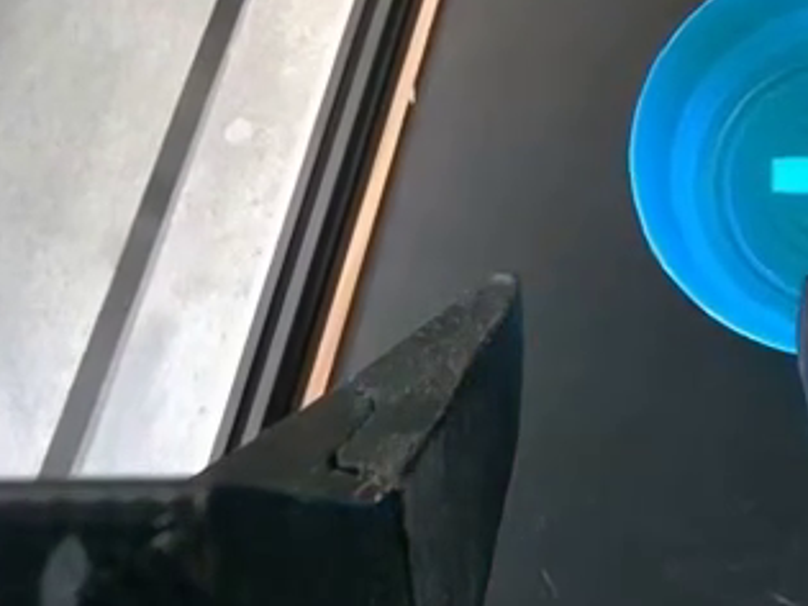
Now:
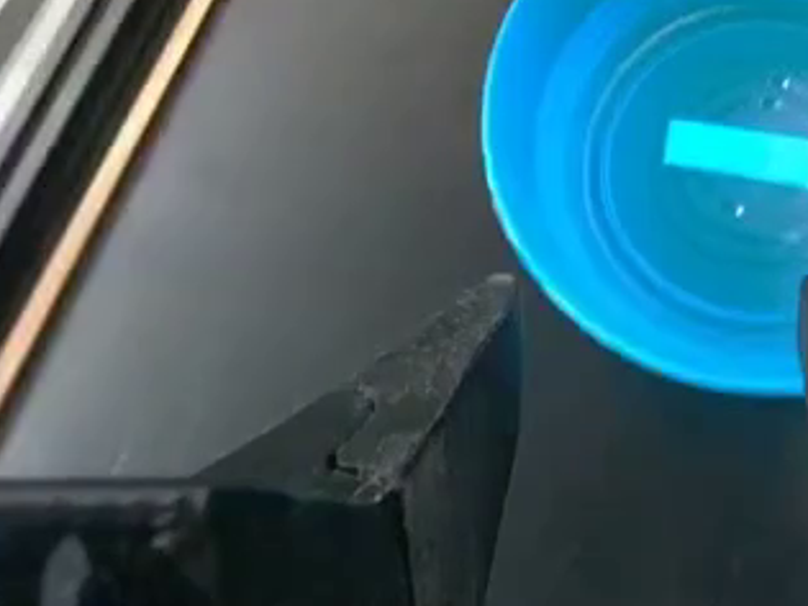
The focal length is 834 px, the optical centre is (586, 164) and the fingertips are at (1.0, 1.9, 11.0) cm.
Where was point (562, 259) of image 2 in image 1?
[698, 269]
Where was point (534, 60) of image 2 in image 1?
[663, 126]
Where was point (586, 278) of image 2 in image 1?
[723, 283]
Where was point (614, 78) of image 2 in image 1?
[724, 127]
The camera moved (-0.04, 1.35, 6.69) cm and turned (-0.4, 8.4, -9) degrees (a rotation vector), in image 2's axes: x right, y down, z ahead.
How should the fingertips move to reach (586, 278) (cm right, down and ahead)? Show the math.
Match in image 1: (723, 283)
Lens distortion: small
Corrected for the turn = (723, 283) rotated by (0.4, -8.4, 9) degrees = (580, 286)
Shift in y = 286 - 278 = 8 px, too small to triangulate
Depth ≈ 18.9 cm
Right of the camera = (x - centre x) × depth / focal length = (586 - 586) × 18.9 / 834 = 0.0 cm
Down from the camera = (y - centre y) × depth / focal length = (278 - 164) × 18.9 / 834 = 2.6 cm
Offset = (right, down, depth) - fingertips = (0.0, 2.6, 18.9) - (1.0, 1.9, 11.0) = (-1.0, 0.7, 7.9) cm
Between the fingers? no
